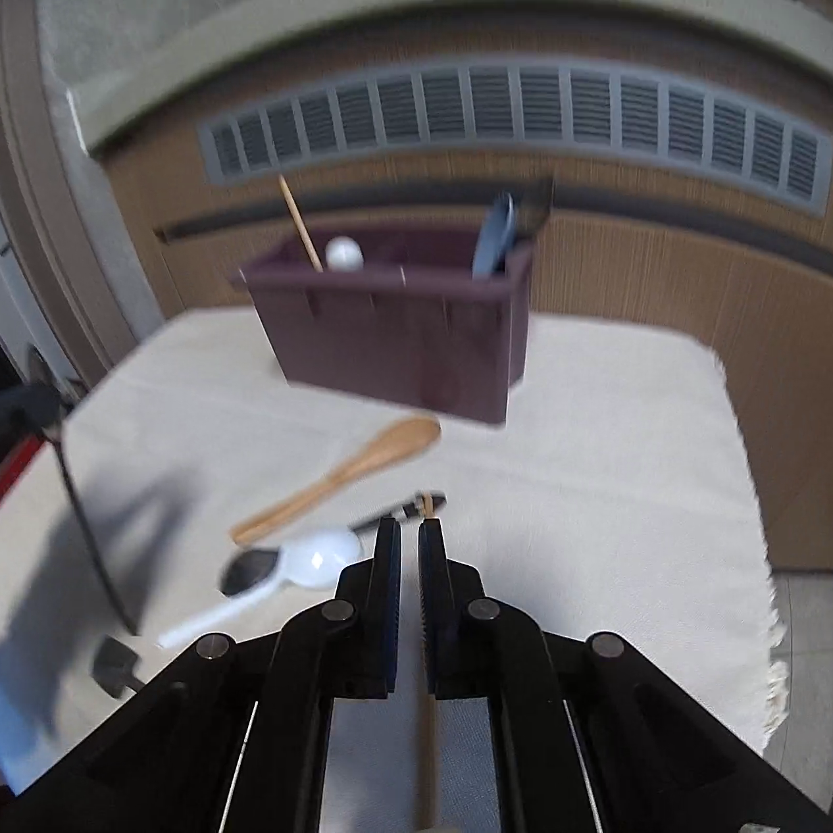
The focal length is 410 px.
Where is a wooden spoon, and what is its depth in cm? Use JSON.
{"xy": [345, 478], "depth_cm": 23.8}
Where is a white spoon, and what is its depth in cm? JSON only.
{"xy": [318, 560], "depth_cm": 18.7}
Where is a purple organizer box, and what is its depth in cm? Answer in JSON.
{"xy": [397, 333], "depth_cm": 23.2}
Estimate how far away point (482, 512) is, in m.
0.212
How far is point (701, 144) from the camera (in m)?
0.189
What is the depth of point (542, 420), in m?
0.254
